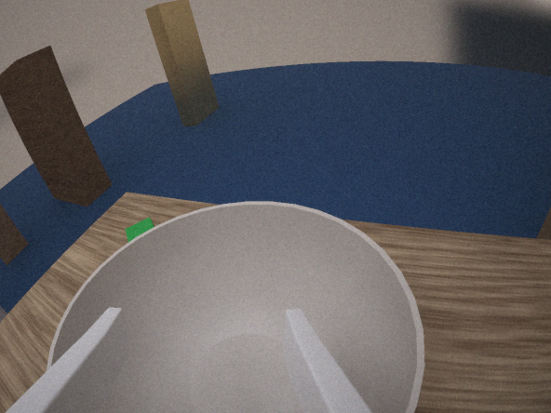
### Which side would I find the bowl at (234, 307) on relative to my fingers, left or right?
right

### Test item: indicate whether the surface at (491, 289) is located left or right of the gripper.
right

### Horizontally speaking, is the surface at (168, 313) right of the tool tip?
No.

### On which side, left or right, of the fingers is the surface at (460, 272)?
right

